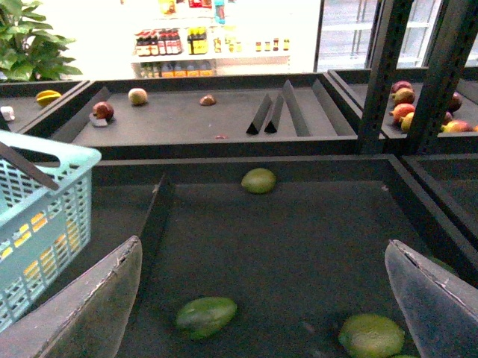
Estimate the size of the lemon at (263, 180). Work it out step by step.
True size ≈ 8.8 cm
Opposite edges: (242, 180), (275, 180)
Size in the image = 275 - 242 = 33 px
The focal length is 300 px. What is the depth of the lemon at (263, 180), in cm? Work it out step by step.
Depth = focal length × true size / size in the image = 300 × 8.8 / 33 = 80.0 cm
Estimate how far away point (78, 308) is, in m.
0.07
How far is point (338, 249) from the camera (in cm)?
63.1
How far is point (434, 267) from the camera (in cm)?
8.3
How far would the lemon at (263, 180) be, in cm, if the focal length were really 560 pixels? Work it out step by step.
Depth = focal length × true size / size in the image = 560 × 8.8 / 33 = 149.3 cm
